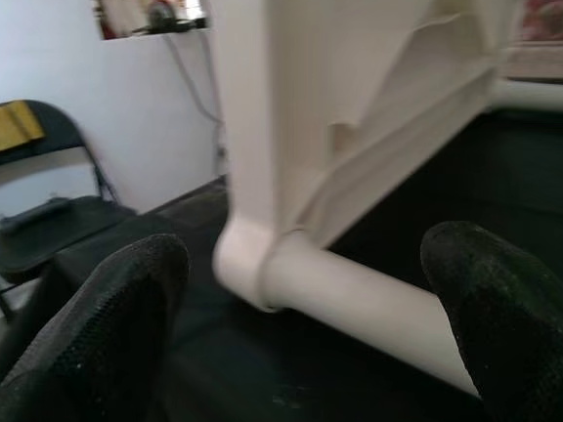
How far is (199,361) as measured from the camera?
0.217m

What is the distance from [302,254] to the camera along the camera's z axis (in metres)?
0.235

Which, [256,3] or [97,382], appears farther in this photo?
[256,3]

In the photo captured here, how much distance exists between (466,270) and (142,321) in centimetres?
6.4

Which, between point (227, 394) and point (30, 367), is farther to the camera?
point (227, 394)

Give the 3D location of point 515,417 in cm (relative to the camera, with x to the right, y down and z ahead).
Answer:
(4.0, 3.5, 6.9)

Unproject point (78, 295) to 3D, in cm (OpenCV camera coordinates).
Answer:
(-3.5, 1.5, 6.8)

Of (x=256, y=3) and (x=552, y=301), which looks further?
(x=256, y=3)

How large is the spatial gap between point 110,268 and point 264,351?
16.2cm

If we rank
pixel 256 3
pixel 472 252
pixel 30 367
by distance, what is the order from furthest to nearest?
pixel 256 3 → pixel 472 252 → pixel 30 367

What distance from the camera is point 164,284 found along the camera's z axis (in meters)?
0.083

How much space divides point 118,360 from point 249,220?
18.5 centimetres

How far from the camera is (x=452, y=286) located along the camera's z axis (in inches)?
3.42

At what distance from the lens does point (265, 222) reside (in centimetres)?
24.2

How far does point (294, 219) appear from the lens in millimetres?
245

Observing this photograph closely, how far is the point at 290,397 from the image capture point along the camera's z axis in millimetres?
196

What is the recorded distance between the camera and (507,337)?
0.235ft

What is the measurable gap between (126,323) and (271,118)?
158 millimetres

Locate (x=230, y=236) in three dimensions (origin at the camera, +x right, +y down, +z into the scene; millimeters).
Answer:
(-33, 17, 257)

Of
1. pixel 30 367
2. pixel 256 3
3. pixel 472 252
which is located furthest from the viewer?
pixel 256 3

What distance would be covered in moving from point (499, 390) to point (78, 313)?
75 mm

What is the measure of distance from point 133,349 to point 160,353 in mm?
13

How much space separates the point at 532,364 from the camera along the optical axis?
66 millimetres
